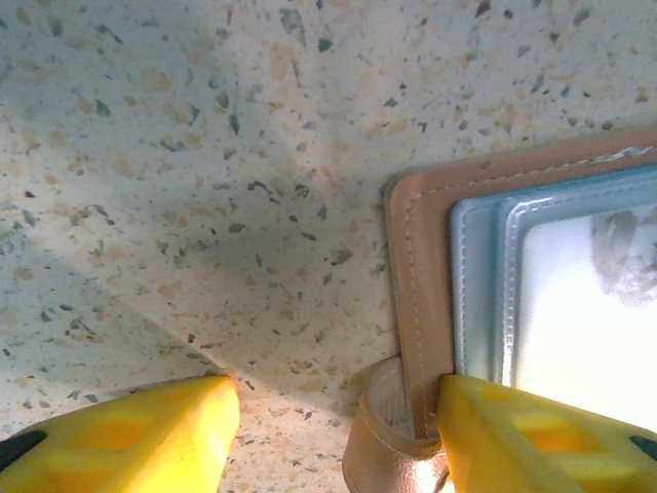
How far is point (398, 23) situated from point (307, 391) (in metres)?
0.076

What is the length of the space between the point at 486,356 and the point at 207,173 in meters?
0.070

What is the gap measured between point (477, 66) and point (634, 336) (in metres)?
0.075

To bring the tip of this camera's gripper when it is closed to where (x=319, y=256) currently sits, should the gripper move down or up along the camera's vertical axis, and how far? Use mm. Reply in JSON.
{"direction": "up", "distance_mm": 32}

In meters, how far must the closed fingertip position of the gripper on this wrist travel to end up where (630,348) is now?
0.072

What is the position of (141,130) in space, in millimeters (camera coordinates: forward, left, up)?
(65, 31, 19)

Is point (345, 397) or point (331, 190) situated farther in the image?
point (345, 397)

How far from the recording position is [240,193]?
0.071 meters

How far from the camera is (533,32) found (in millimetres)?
65

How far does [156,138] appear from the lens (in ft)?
0.217

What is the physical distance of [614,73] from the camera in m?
0.069

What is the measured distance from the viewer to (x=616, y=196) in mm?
77

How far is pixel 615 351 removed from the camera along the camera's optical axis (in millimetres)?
94

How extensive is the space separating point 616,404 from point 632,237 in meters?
0.049

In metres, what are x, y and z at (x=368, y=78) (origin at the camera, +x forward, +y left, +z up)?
(0.066, -0.007, 0.028)

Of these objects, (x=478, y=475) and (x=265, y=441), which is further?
(x=265, y=441)

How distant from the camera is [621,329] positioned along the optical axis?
3.60 inches

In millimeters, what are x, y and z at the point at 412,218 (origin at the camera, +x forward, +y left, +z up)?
(74, -16, 5)

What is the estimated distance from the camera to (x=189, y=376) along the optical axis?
8.7 centimetres

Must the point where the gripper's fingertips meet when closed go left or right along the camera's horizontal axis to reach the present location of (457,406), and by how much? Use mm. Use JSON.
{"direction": "right", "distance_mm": 24}

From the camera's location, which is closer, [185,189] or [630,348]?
[185,189]

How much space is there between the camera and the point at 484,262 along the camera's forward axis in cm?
7.9

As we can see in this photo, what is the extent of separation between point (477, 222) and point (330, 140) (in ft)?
0.105

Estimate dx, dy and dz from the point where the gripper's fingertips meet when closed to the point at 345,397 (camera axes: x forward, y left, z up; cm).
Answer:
(0.1, -0.3, -0.2)

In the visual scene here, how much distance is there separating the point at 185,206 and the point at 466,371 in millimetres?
69
